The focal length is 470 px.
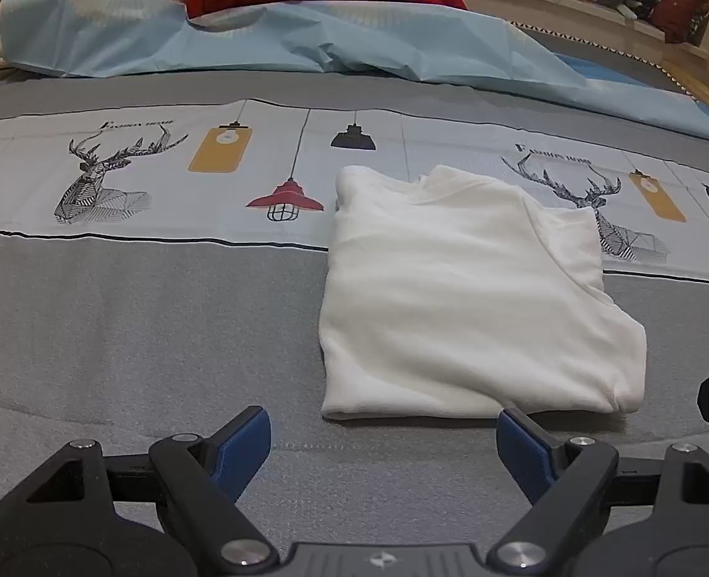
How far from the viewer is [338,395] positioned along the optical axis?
1.040 ft

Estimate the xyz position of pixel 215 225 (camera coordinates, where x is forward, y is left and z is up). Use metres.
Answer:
(0.465, 0.143, 0.065)

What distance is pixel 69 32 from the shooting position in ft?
2.407

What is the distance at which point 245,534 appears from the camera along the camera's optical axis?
6.4 centimetres

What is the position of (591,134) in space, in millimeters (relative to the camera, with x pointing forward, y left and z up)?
(724, -413, 276)

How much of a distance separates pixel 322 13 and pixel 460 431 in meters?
0.800

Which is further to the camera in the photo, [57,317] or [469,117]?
[469,117]

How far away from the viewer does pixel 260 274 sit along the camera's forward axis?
0.420 m

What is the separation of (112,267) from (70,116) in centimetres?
43.5

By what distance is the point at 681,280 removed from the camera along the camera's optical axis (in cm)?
46.1

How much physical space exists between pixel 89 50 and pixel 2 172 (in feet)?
1.301

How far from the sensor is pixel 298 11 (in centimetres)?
79.3

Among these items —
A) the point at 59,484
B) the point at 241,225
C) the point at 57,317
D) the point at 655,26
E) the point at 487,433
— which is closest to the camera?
the point at 59,484

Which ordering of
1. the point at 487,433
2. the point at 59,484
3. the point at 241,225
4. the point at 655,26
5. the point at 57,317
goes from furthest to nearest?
1. the point at 655,26
2. the point at 241,225
3. the point at 57,317
4. the point at 487,433
5. the point at 59,484

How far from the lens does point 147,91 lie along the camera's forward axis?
71.6 centimetres

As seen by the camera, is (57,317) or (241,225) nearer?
(57,317)

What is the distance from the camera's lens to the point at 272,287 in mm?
410

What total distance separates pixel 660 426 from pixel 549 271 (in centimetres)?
16.9

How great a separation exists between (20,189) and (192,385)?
0.420 meters

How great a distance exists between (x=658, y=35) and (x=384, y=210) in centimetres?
149.5

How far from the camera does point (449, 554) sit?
0.191 feet

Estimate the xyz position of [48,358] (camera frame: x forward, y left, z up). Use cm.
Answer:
(33.5, 26.0, -5.6)

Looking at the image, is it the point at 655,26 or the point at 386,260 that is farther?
the point at 655,26
